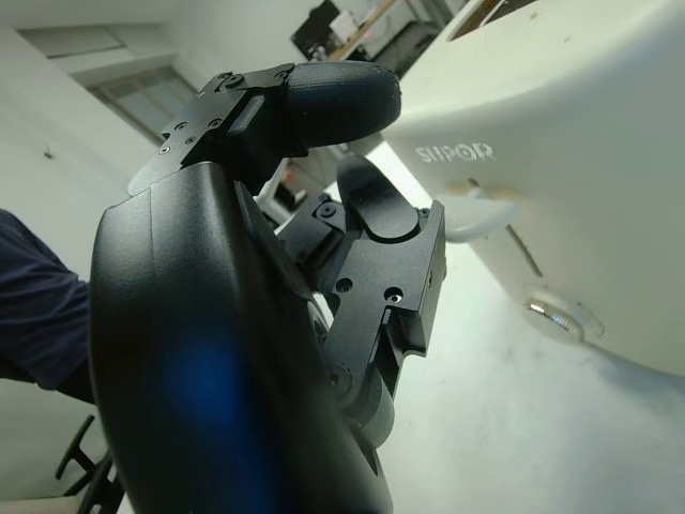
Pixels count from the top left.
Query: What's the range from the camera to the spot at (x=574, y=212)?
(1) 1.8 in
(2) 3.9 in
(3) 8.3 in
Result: 2
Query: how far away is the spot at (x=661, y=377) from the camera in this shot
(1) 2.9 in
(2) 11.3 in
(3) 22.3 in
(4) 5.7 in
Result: 4
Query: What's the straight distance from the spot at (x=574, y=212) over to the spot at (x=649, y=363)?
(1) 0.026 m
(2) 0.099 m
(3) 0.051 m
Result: 2
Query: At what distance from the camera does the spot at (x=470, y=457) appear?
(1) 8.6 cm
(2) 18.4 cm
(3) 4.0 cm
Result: 2
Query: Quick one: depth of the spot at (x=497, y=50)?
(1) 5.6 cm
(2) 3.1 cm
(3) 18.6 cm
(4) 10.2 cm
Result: 4
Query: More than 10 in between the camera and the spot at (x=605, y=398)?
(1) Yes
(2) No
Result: 2
